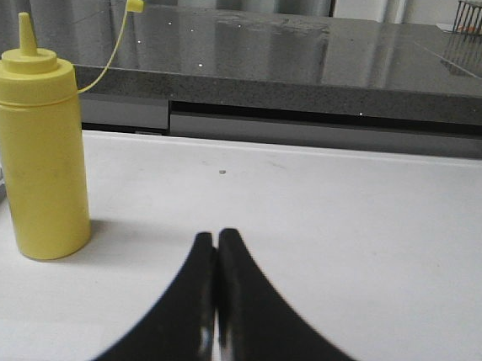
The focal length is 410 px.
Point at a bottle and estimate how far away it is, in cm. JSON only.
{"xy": [34, 104], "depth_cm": 29.5}
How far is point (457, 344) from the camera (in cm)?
30.8
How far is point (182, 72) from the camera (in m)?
0.564
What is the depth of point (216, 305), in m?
0.090
